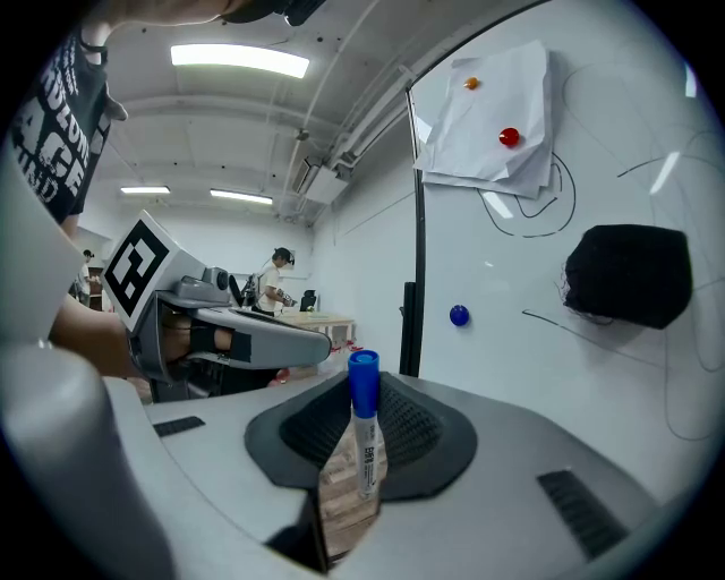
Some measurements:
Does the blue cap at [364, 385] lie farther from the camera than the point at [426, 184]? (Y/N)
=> N.
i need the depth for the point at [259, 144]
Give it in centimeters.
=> Its depth is about 208.7 centimeters.
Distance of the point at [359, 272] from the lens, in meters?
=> Estimated at 2.421 meters.
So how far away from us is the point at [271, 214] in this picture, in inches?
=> Maybe 155.6 inches.
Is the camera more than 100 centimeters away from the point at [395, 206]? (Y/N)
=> Y.
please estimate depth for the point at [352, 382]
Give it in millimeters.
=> Around 97 millimeters.
